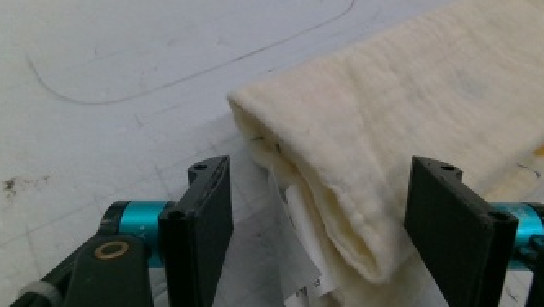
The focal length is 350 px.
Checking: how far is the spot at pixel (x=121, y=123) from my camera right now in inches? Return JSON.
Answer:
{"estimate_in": 4.9}
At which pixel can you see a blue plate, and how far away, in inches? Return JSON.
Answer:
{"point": null, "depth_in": null}
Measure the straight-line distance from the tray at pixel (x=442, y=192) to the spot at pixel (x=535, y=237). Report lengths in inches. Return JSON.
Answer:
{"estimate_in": null}
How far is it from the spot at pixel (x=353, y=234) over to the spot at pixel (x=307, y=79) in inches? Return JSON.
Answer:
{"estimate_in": 1.9}
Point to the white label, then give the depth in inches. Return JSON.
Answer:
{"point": [299, 265], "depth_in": 3.3}
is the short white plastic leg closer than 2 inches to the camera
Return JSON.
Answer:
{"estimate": null}
